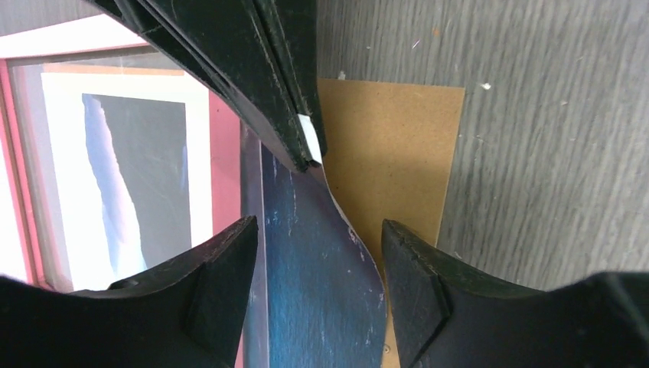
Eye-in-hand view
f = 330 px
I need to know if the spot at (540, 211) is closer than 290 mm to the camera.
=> Yes
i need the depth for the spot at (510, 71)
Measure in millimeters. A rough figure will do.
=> 119
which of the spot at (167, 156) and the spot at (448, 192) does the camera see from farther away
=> spot at (167, 156)
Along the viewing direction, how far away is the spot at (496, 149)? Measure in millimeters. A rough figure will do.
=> 126
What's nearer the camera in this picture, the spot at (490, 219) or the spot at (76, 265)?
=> spot at (490, 219)
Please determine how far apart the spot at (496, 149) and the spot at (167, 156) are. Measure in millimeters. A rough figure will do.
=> 211
